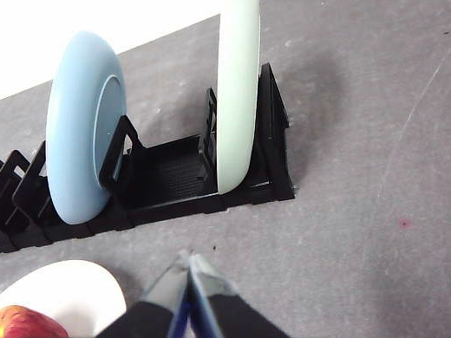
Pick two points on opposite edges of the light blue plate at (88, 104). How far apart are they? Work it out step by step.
Physical span ≈ 18.3 cm
Edges: (64, 221), (101, 38)
Span in pixels = √((101 - 64)² + (221 - 38)²) = 187 px
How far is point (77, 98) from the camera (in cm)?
32.9
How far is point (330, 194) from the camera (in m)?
0.35
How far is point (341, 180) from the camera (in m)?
0.36
